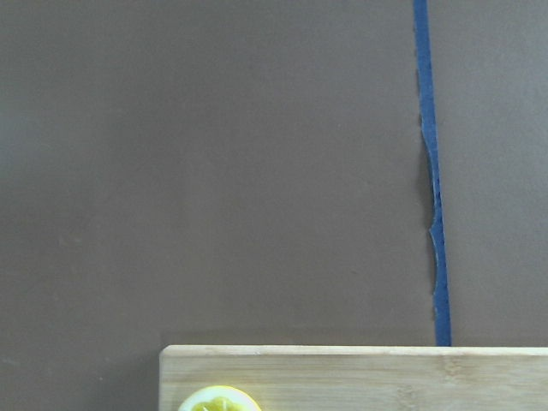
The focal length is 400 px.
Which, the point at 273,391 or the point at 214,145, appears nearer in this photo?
the point at 273,391

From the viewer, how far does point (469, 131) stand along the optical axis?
0.274 metres

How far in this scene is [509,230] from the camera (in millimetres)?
266

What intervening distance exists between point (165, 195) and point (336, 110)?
0.137 metres

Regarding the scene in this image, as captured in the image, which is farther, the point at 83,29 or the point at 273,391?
the point at 83,29

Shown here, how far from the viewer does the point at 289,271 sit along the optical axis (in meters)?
0.274

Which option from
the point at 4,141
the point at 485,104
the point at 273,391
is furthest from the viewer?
the point at 4,141

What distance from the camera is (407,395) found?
244 millimetres

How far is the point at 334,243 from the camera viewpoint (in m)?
0.274

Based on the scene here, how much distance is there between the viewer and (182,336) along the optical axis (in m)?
0.275

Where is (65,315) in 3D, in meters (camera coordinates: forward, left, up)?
(0.282, 0.150, -0.080)

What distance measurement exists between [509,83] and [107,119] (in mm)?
289

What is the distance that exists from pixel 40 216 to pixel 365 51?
265 mm

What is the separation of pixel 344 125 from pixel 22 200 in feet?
0.796

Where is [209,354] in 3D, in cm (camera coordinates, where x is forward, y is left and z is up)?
(25.6, 4.3, -9.8)

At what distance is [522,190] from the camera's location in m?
0.268

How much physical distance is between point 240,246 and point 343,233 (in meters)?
0.073

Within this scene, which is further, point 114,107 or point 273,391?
point 114,107

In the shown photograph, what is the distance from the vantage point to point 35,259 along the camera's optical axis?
0.288 meters

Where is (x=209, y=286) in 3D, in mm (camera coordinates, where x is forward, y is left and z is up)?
(277, 46, -58)

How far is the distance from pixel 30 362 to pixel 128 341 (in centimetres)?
7.3

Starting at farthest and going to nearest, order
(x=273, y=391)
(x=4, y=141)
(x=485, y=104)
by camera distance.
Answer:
(x=4, y=141) → (x=485, y=104) → (x=273, y=391)

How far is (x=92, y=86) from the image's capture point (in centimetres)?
29.8
